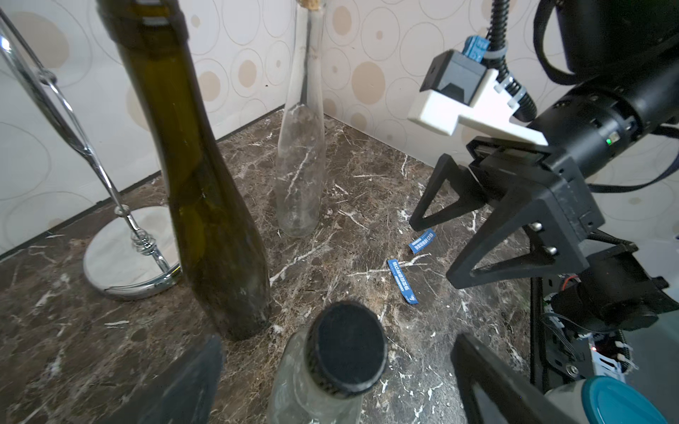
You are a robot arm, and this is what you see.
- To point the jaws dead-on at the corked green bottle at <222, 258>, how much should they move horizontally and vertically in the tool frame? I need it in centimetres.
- 8.9 centimetres left, 2.8 centimetres down
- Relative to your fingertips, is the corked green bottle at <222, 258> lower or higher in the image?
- Higher
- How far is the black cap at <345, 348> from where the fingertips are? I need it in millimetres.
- About 17 millimetres
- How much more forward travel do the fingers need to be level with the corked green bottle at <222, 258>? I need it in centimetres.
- About 8.9 centimetres
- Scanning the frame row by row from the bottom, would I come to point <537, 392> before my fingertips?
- Yes
